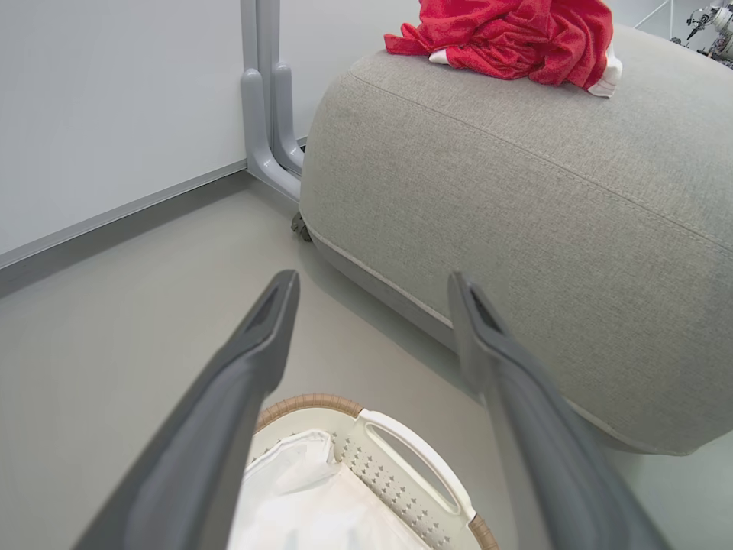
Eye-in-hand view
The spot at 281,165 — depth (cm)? 77.2
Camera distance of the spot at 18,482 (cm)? 36.5
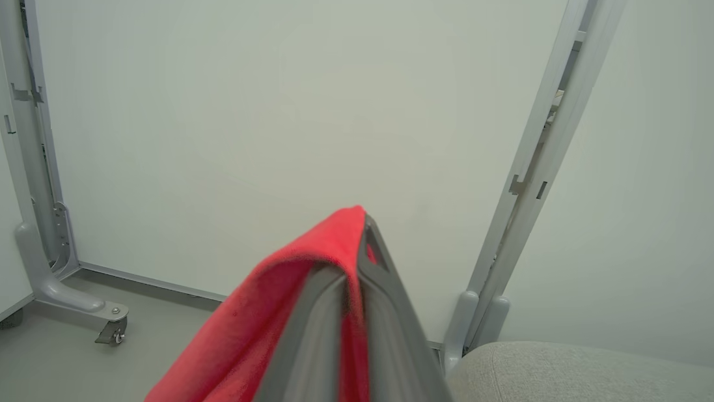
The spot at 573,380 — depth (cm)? 34.9
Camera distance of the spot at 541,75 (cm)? 55.6
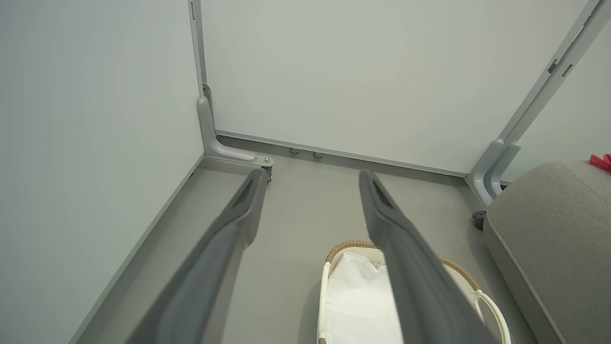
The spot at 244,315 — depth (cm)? 48.6
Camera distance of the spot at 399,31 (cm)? 61.1
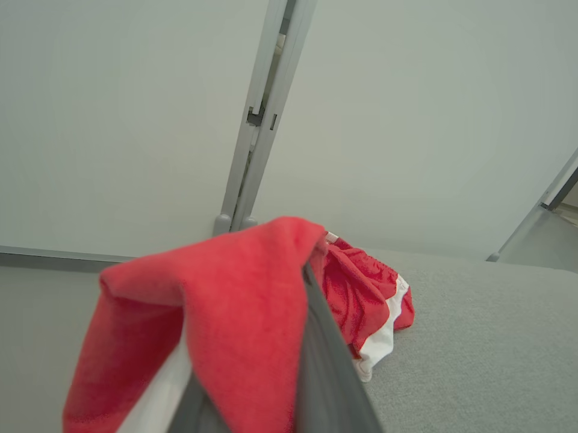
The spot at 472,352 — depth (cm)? 33.7
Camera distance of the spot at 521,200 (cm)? 95.1
